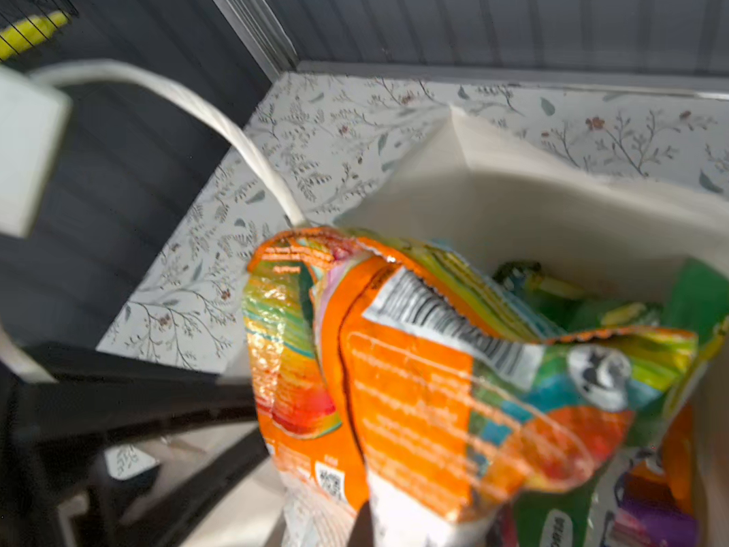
<question>Which is farther away in this picture, the orange snack packet at <416, 405> or the surface at <199, 490>?</question>
<answer>The surface at <199, 490></answer>
<question>what depth is the surface at <57, 407> at
A rough figure will do.</question>
<answer>About 12 centimetres</answer>
<question>Kindly provide the distance between the surface at <199, 490> and the orange snack packet at <416, 405>. A rough figure will do.</question>
<answer>About 10 centimetres</answer>
<question>I need to know: is the surface at <701, 131> nearer the camera than the surface at <201, 459> is?</question>
<answer>No</answer>
<question>Compared to the surface at <402, 257>, how much farther from the lens is the surface at <191, 473>? A rough figure will do.</question>
<answer>About 6 centimetres</answer>
<question>Camera-to-surface at <420, 272> range? A rough figure will do.</question>
<answer>About 9 centimetres</answer>
